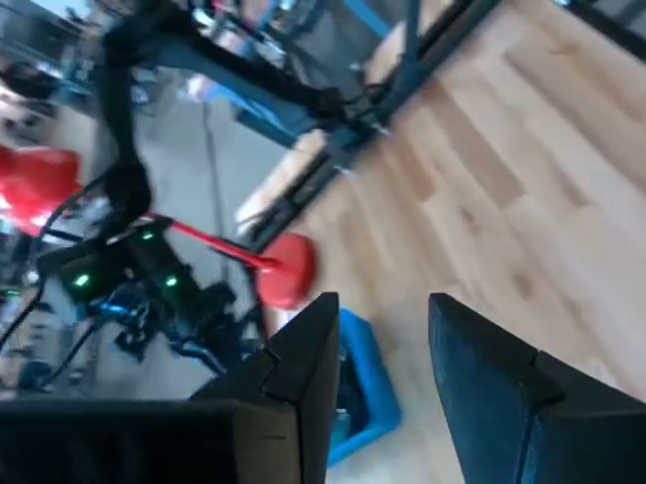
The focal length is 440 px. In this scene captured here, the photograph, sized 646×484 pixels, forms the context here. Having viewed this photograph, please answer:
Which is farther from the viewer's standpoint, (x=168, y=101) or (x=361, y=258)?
(x=168, y=101)

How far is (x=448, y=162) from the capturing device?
0.669m

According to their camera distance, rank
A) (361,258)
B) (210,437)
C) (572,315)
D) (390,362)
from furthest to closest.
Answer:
(361,258)
(390,362)
(572,315)
(210,437)

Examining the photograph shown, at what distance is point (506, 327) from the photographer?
1.687 feet

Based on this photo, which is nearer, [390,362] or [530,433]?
[530,433]

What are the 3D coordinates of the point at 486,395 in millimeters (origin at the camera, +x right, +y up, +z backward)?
(28, -26, -72)

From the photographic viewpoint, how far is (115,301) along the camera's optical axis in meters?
0.458

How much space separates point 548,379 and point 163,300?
465mm

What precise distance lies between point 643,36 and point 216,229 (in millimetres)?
3164

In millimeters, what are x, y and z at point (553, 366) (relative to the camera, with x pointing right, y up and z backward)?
(37, -20, -67)

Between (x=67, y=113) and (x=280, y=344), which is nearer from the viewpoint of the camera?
(x=280, y=344)

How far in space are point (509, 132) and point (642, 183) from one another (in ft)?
0.641

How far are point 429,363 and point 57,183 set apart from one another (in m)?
0.517

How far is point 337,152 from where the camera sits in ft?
2.812

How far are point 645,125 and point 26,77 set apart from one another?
594.1 cm

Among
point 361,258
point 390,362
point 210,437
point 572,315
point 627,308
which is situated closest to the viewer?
point 210,437

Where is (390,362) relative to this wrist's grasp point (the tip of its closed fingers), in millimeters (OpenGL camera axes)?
(83, -154, -517)

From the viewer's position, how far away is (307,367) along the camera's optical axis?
0.226ft

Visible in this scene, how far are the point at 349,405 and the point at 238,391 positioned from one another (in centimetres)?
62.5

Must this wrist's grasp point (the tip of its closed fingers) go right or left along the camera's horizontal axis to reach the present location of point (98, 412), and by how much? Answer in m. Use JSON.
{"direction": "left", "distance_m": 0.034}

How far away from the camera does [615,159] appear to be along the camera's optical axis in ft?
1.576

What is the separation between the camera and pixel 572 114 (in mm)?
538

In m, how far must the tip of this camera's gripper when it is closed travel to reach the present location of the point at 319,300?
0.020

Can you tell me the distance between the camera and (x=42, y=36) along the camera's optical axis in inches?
193.56

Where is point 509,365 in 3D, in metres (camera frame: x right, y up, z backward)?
(0.030, -0.020, -0.068)

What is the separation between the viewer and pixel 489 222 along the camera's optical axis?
0.579m

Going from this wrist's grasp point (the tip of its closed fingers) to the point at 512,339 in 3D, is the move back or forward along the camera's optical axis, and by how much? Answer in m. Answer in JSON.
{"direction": "back", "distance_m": 0.031}
